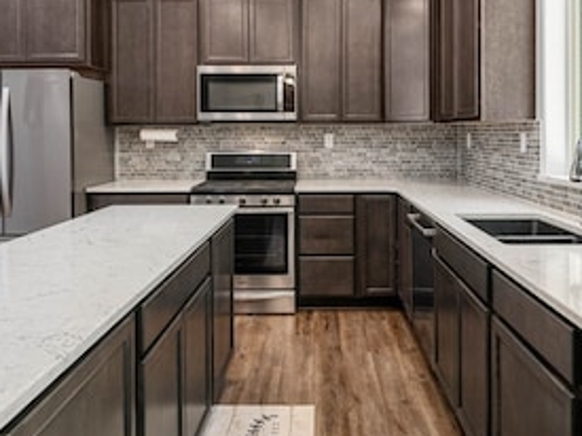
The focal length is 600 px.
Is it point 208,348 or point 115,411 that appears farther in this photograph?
point 208,348

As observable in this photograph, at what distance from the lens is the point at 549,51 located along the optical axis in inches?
120

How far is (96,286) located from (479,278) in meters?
1.27

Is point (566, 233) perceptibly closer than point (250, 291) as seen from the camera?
Yes

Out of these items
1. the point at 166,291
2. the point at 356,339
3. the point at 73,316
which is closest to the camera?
the point at 73,316

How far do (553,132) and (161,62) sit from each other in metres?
2.97

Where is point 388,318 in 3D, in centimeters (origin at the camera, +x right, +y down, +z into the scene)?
(69, 67, 428)

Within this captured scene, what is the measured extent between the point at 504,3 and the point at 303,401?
231 cm

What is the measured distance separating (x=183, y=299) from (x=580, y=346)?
1.23m

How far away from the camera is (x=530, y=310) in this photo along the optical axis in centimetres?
163

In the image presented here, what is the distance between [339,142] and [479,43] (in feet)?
6.48

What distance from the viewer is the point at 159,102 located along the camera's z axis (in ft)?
15.5

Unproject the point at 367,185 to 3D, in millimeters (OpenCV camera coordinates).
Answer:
(599, -274, 4633)

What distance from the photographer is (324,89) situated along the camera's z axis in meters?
4.65

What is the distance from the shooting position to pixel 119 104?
475cm

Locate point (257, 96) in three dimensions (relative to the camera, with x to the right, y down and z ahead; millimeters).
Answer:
(-256, -965, 4606)

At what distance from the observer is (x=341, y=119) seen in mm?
4680

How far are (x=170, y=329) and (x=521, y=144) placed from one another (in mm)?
2459

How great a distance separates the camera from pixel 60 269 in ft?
5.78

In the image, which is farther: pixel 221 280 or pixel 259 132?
pixel 259 132

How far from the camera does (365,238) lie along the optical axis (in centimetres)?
443

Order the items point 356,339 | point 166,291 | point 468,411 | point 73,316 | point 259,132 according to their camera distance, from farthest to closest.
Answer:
point 259,132, point 356,339, point 468,411, point 166,291, point 73,316

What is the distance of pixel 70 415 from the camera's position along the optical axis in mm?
1175
